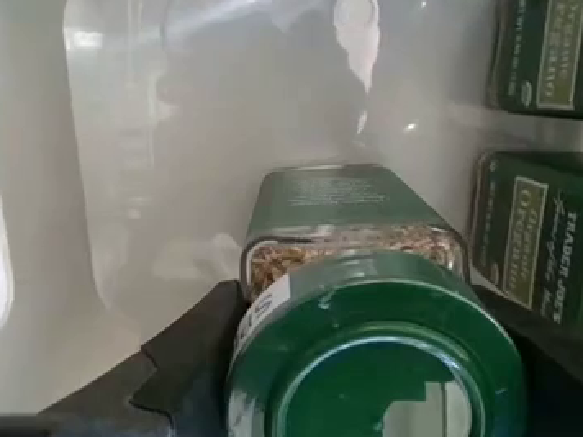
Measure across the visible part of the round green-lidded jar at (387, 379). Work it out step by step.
Real span ≈ 4.2 cm
Edge pixels: (228, 379), (523, 379)
Apparent span = 523 − 228 = 295 px
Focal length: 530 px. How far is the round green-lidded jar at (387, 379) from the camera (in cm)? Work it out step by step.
Distance from the camera = focal length × real span ÷ apparent span = 530 × 4.2 ÷ 295 = 7.5 cm
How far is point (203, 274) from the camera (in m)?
0.180
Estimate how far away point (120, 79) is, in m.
0.165
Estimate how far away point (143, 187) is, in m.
0.172
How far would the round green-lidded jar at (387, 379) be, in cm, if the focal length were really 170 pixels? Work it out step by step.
Distance from the camera = focal length × real span ÷ apparent span = 170 × 4.2 ÷ 295 = 2.4 cm
